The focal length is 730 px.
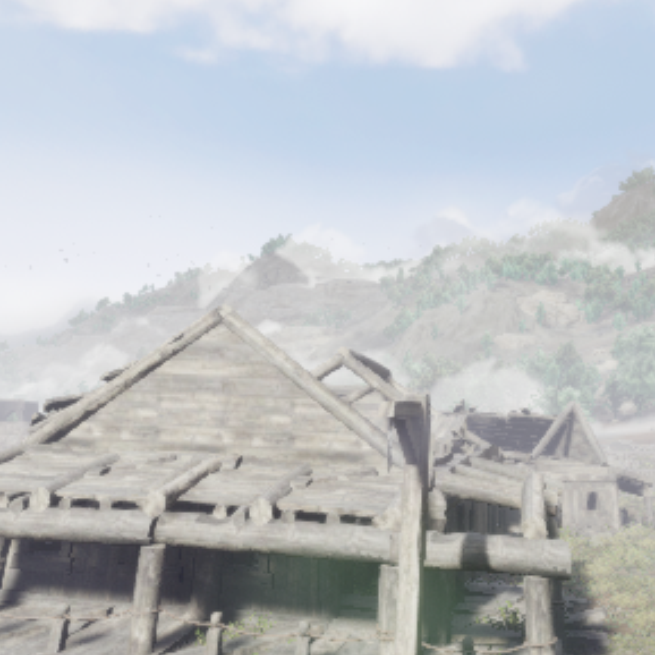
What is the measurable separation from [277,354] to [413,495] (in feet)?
21.1

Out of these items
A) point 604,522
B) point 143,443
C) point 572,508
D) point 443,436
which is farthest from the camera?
point 572,508

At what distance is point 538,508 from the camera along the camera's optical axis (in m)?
11.9

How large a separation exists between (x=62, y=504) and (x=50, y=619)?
2.35 m

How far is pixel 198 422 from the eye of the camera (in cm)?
1590

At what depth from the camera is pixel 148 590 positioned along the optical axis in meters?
12.9

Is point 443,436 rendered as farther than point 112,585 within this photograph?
Yes

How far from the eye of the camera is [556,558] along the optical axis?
1114cm

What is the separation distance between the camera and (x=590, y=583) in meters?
17.9

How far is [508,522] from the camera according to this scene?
112 feet

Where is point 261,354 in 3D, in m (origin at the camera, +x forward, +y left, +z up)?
(15.59, 1.24, -0.60)

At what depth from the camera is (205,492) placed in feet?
44.9

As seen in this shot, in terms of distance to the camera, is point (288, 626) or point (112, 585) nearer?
point (288, 626)

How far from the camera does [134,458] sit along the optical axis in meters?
15.8

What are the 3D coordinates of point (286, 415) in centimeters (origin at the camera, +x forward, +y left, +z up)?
(1529, 71, -185)

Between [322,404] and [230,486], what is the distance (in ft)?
8.02

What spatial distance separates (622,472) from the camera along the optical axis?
114 ft

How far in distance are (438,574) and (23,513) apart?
7576mm

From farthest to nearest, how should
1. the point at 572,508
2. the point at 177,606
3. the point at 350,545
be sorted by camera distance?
1. the point at 572,508
2. the point at 177,606
3. the point at 350,545

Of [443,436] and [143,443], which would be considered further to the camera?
[443,436]

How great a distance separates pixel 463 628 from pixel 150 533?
6.24 meters

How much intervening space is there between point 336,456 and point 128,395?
4855 mm

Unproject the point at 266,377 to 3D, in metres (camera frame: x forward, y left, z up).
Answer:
(15.53, 1.15, -1.07)
